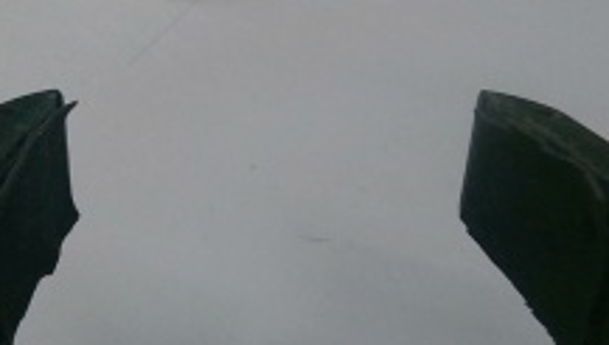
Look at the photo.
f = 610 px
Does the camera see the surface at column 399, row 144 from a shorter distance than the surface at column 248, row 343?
No.

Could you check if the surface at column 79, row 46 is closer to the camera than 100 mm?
No.

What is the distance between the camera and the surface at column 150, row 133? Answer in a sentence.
By my estimate, the surface at column 150, row 133 is 219 mm from the camera.

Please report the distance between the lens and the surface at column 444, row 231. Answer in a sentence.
The camera is separated from the surface at column 444, row 231 by 187 mm.

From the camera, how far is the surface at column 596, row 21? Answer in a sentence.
The distance between the camera and the surface at column 596, row 21 comes out to 272 mm.

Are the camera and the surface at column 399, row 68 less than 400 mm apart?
Yes.

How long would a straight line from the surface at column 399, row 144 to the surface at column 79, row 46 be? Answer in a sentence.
Between the surface at column 399, row 144 and the surface at column 79, row 46, the distance is 150 mm.

